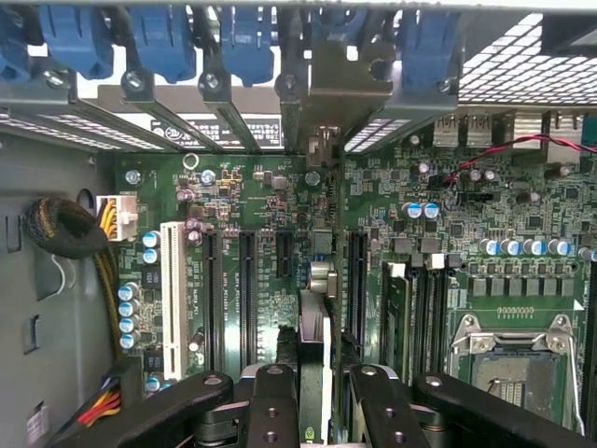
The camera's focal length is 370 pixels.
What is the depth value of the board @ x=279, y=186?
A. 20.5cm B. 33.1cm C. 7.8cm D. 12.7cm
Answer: A
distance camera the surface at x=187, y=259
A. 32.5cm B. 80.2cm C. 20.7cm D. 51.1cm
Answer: C
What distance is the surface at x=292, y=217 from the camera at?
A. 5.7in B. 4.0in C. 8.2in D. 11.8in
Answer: C
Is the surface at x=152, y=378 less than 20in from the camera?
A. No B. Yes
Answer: B
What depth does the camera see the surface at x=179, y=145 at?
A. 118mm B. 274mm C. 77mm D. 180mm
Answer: D
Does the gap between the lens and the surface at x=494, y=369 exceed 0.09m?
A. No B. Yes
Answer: B
